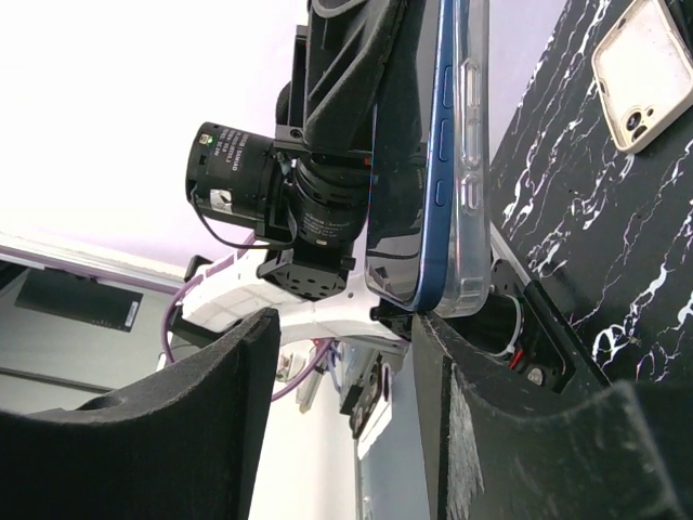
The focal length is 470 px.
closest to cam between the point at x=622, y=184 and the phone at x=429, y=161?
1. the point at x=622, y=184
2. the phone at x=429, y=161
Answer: 2. the phone at x=429, y=161
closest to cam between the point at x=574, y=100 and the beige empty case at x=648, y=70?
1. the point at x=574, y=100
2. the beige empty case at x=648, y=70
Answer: 2. the beige empty case at x=648, y=70
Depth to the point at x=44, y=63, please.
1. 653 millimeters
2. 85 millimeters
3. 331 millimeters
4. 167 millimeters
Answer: 1. 653 millimeters
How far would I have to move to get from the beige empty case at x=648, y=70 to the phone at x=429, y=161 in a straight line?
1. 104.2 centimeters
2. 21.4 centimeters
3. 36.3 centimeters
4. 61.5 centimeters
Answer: 3. 36.3 centimeters
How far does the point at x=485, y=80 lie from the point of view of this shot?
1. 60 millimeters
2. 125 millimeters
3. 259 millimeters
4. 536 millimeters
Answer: 2. 125 millimeters
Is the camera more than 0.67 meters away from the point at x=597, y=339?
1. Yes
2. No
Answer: 2. No
